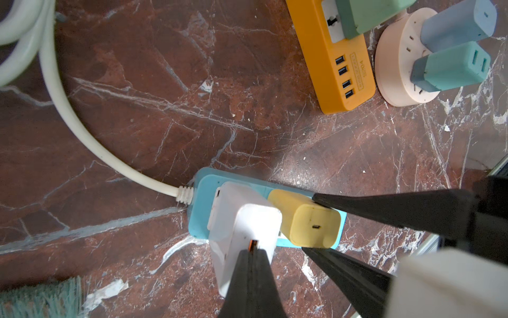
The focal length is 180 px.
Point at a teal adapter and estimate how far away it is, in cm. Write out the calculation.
Location: (457, 66)
Edges: (446, 48), (454, 87)
Apparent span = √((454 − 446)² + (87 − 48)²) = 40 px
Real span ≈ 4.0 cm
Depth = focal length × real span / apparent span = 180 × 4.0 / 40 = 18.0 cm
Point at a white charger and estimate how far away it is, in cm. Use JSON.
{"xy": [246, 219], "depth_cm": 9.5}
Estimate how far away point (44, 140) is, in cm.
12.4
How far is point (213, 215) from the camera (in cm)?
13.0
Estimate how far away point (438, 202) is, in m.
0.079
